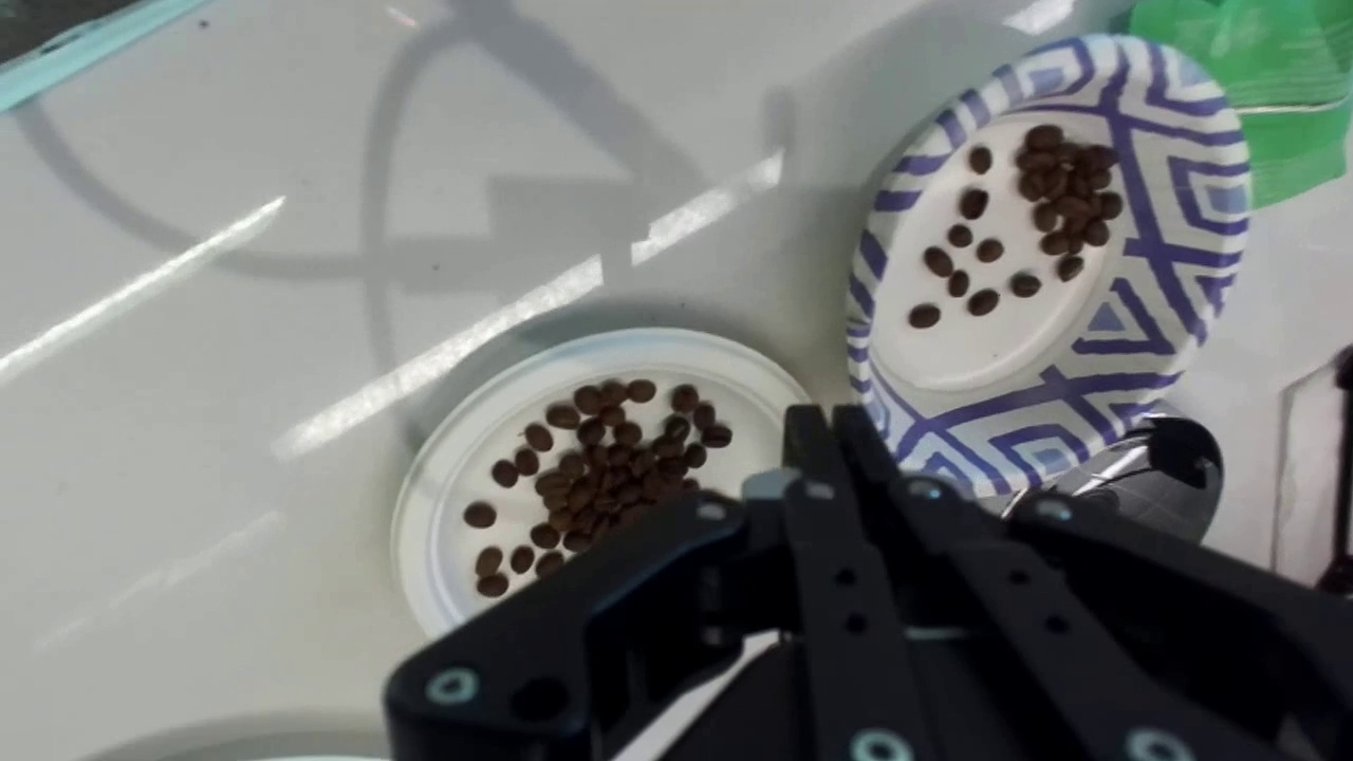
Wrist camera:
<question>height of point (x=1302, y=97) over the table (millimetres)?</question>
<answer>22 millimeters</answer>
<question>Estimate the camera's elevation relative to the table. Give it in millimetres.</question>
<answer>216 millimeters</answer>
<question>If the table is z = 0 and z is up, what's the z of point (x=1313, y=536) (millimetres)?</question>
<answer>0 millimeters</answer>
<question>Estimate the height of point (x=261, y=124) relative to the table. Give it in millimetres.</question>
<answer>0 millimeters</answer>
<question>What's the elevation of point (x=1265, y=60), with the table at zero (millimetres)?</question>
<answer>19 millimeters</answer>
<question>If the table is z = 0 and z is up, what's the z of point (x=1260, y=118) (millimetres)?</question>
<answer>18 millimeters</answer>
